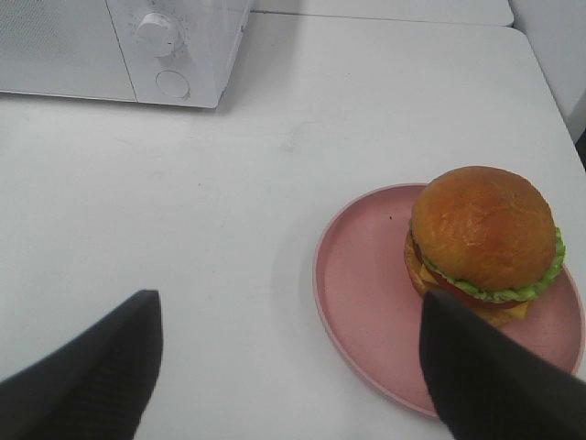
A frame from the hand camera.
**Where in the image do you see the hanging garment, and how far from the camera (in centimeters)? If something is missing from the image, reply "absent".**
absent

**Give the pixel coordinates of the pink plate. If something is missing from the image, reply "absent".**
(366,276)

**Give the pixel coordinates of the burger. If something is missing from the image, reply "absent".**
(482,234)

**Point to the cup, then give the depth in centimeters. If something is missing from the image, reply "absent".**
absent

